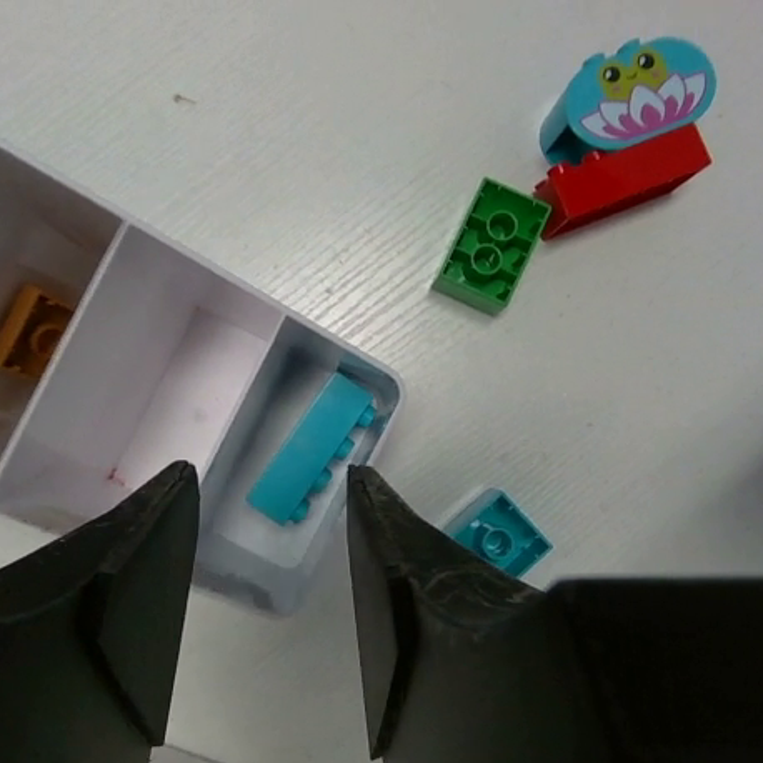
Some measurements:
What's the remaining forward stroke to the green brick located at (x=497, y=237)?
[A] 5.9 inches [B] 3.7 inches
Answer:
[A]
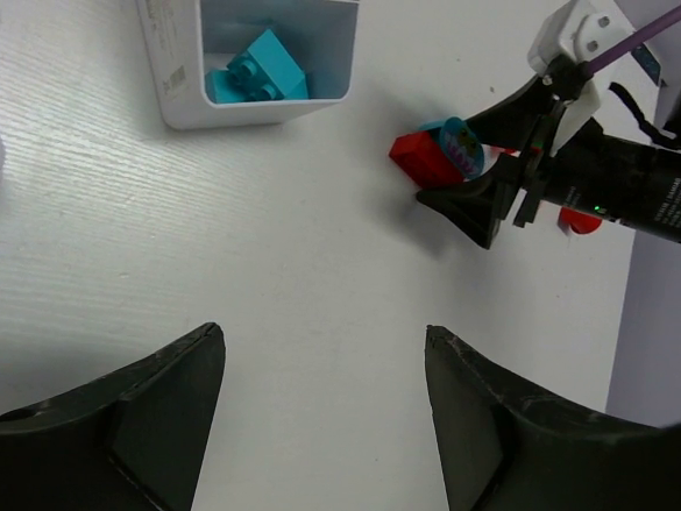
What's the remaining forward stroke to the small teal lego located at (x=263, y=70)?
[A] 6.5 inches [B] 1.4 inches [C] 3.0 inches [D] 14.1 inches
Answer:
[A]
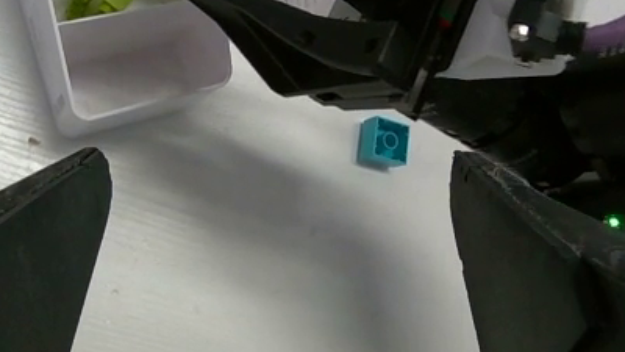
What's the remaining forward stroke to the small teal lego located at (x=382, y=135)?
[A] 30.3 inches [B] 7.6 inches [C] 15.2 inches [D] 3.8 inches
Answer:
[B]
